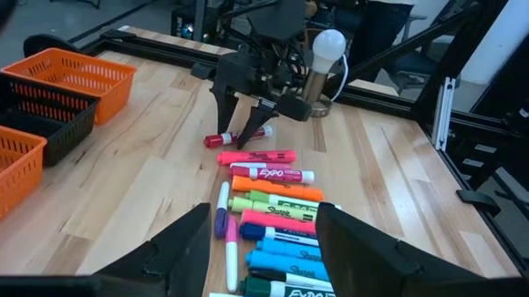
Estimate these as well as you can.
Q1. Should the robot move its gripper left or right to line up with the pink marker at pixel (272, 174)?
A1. right

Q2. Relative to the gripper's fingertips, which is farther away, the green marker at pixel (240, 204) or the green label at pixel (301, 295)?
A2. green marker

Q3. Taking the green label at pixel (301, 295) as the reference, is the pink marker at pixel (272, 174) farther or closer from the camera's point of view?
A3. farther

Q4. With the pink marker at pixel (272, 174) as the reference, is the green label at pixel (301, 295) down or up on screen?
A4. down

